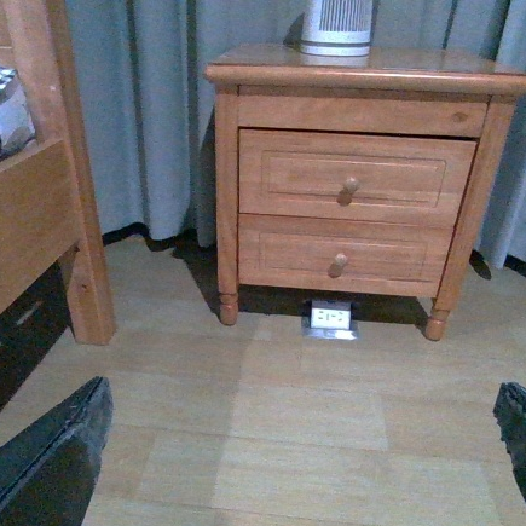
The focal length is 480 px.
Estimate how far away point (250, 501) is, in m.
0.658
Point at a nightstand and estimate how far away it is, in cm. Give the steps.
Position in the image: (357, 163)
Endpoints: (216, 179), (486, 198)
Apparent span = sqrt((486 - 216)^2 + (198 - 179)^2) = 271 px
Real span: about 44.9 cm
Distance from the camera = focal length * real span / apparent span = 480 * 44.9 / 271 = 79.5 cm
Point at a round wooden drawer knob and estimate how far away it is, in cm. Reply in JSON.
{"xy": [340, 260], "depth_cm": 88.3}
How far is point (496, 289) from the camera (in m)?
1.146
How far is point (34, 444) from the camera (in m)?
0.077
